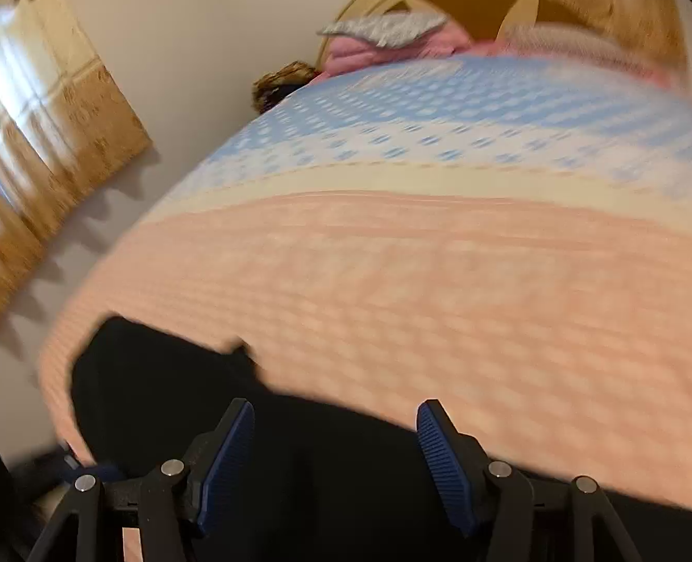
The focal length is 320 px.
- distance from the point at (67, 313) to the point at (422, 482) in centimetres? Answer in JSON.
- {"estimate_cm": 69.3}
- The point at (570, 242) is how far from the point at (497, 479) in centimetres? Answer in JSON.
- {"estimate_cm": 21.7}
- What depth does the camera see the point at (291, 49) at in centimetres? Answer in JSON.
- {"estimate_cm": 153.5}
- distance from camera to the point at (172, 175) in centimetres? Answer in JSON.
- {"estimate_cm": 144.3}
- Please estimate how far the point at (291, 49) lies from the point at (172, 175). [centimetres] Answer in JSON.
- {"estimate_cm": 103.1}
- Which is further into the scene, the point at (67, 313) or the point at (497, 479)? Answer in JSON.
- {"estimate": "point at (67, 313)"}
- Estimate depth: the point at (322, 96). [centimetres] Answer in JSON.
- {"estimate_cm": 84.7}
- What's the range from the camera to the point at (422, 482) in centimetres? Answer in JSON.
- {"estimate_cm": 12.1}
